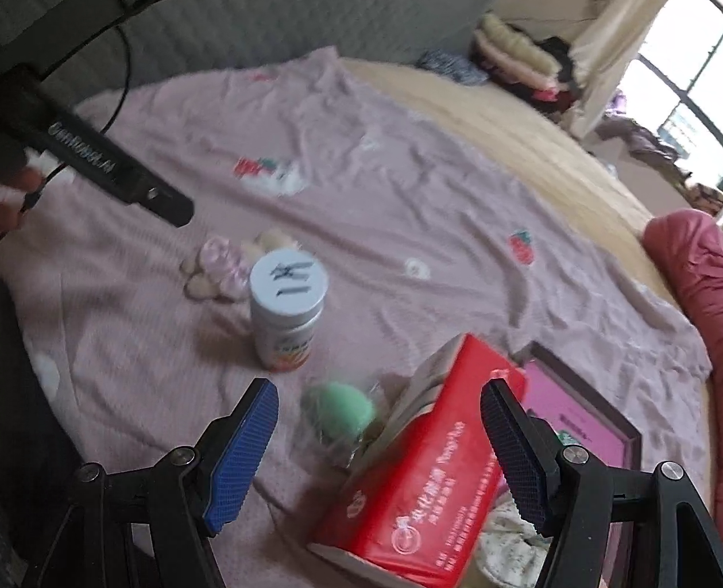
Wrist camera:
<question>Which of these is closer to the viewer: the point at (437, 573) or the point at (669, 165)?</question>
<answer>point at (437, 573)</answer>
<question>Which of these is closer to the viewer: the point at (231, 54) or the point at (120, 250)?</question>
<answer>point at (120, 250)</answer>
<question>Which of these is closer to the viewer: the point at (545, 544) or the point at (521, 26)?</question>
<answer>point at (545, 544)</answer>
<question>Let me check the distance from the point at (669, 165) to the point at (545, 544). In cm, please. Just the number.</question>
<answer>313.3</answer>
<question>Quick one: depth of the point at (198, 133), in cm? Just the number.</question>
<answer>42.7</answer>
